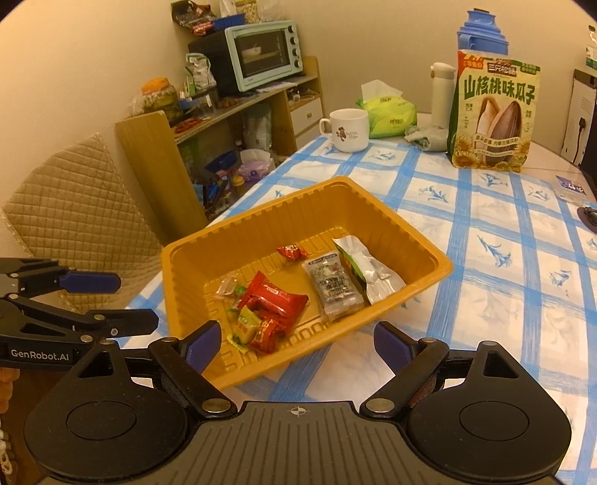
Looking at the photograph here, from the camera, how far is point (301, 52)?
112.8 cm

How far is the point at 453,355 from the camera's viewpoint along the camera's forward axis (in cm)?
8.1

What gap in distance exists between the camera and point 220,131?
1.29 m

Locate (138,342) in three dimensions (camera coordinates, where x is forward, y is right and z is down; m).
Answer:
(0.309, -0.206, 0.109)

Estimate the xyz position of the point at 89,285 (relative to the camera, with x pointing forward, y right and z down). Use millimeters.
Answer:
(184, -173, 22)

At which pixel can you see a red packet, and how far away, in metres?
(274, 297), 0.289 metres

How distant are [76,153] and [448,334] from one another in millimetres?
1009

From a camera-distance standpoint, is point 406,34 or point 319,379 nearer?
point 319,379

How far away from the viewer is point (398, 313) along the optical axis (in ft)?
0.94

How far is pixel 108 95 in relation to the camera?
2.438ft

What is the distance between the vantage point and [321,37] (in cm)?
102.0

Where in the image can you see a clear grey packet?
(331, 284)

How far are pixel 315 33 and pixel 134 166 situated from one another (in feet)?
3.37

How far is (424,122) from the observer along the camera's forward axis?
0.64 meters

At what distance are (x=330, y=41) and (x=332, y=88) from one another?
25.9cm

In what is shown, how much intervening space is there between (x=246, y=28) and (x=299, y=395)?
1210 mm

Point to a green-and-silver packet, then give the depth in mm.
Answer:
(368,266), 307 mm

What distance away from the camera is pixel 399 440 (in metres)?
0.04

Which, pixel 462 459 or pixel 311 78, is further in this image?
pixel 311 78

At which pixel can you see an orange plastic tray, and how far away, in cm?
[261,219], 35.6 cm

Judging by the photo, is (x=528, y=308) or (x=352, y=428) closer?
(x=352, y=428)
